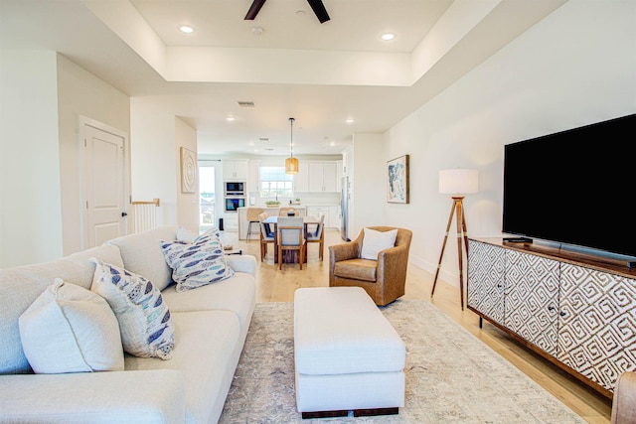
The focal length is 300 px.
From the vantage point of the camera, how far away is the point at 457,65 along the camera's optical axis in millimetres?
3242

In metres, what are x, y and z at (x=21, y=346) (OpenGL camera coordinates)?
(-1.00, -0.45, -1.00)

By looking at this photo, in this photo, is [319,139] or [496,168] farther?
[319,139]

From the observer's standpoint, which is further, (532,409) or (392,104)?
(392,104)

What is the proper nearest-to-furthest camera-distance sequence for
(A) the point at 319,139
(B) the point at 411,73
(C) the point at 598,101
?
(C) the point at 598,101
(B) the point at 411,73
(A) the point at 319,139

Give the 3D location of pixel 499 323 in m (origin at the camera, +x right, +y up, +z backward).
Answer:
(1.44, -0.88, -2.36)

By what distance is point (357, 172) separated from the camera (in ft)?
22.1

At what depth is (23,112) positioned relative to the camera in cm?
293

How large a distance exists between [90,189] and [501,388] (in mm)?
4288

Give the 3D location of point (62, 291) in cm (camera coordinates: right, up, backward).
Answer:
(-92, -29, -107)

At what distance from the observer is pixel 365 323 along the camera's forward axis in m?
1.78

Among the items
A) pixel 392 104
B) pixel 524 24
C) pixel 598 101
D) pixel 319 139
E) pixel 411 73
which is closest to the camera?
pixel 598 101

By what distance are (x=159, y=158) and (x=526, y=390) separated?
5727 mm

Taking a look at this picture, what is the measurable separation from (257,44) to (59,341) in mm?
3604

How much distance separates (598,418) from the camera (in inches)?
62.2

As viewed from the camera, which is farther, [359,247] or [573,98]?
[359,247]

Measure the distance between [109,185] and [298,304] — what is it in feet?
10.3

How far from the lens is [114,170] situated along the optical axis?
12.7 feet

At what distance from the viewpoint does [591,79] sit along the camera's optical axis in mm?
2041

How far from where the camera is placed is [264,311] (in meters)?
3.01

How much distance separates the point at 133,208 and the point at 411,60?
14.9 ft

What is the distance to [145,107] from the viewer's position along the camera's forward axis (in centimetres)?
489

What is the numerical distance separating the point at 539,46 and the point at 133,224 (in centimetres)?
521
